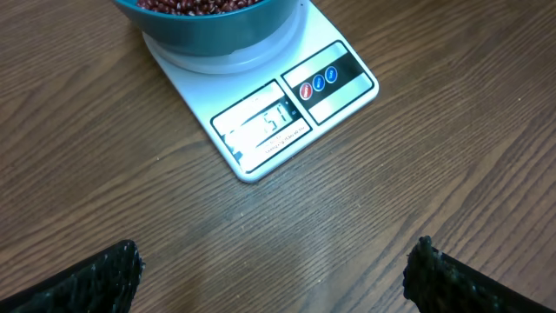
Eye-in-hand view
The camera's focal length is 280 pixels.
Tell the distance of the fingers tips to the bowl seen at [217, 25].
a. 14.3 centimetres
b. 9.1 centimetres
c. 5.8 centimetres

a

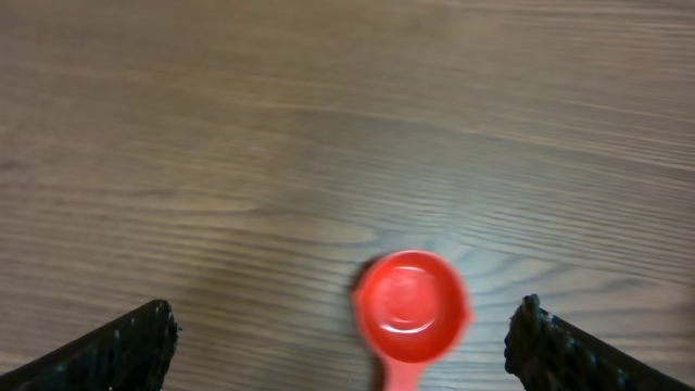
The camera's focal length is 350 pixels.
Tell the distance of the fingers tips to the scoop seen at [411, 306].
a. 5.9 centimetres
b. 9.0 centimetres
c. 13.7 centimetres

c

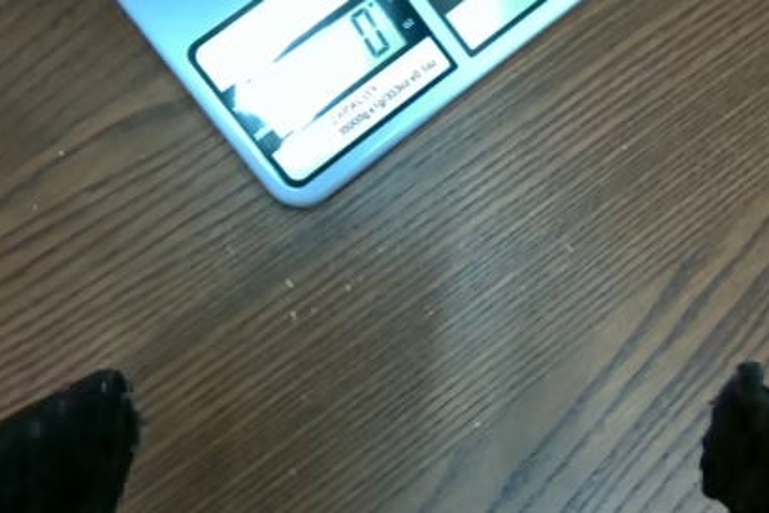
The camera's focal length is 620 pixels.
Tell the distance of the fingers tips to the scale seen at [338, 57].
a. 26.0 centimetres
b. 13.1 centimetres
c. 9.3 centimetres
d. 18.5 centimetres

b

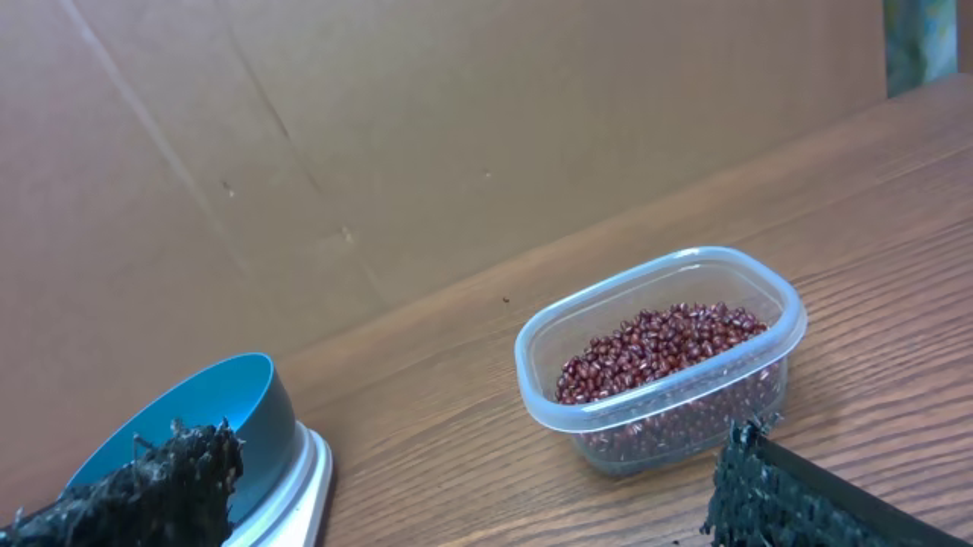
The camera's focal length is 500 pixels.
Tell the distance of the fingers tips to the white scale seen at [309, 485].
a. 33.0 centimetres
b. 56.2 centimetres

a

